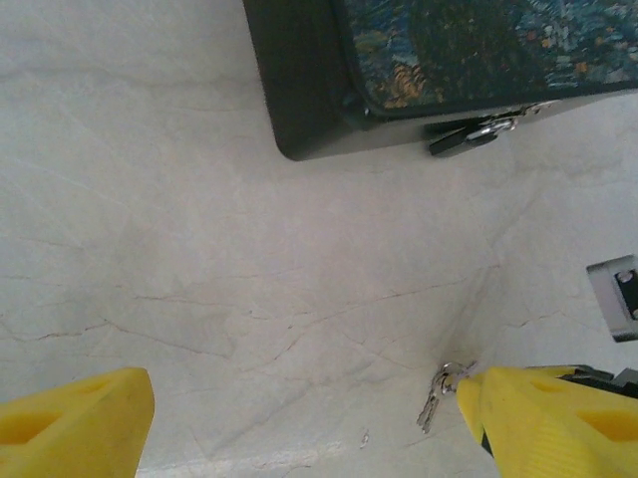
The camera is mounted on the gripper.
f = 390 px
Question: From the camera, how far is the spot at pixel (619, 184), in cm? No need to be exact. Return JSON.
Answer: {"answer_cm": 37}

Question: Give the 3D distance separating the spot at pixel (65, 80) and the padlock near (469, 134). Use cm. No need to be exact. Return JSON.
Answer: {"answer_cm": 21}

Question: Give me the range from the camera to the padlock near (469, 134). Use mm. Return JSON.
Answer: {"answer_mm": 233}

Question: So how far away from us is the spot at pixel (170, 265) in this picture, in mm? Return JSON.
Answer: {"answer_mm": 195}

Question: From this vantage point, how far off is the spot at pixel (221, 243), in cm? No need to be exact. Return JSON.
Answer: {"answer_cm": 21}

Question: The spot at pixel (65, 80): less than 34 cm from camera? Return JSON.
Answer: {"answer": true}

